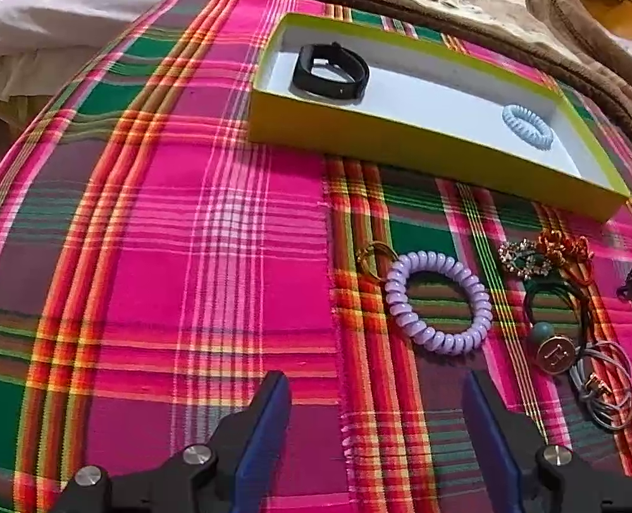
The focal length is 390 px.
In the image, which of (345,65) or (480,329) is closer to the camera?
(480,329)

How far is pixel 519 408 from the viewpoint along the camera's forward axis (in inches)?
5.80

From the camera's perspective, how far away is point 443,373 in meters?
0.153

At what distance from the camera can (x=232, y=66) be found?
0.264 m

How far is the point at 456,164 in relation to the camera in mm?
219

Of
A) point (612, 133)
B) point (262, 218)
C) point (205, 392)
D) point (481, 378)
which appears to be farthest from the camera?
point (612, 133)

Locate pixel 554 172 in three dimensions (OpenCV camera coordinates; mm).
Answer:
(151, -57, 213)

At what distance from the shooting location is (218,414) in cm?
12.8

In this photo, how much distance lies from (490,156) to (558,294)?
9.2 cm

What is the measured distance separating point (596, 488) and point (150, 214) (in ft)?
0.630

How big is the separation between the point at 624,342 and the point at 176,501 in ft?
0.825

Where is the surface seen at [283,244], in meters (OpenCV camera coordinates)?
(-0.015, -0.005, 0.177)

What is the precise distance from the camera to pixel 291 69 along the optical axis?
0.275m

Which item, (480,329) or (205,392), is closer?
(205,392)

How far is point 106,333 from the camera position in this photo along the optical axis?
0.446ft

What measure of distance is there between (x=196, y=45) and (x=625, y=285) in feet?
1.250

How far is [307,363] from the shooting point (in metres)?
0.146

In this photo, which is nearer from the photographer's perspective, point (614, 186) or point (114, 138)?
point (114, 138)

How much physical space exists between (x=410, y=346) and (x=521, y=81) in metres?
0.301

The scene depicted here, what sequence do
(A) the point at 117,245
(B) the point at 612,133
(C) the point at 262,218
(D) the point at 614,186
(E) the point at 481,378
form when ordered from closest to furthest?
1. (E) the point at 481,378
2. (A) the point at 117,245
3. (C) the point at 262,218
4. (D) the point at 614,186
5. (B) the point at 612,133

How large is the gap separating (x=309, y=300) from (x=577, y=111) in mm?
440

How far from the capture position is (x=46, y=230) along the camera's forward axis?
155mm

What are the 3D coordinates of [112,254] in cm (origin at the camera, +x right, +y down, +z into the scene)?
(-9.1, -0.2, 15.6)
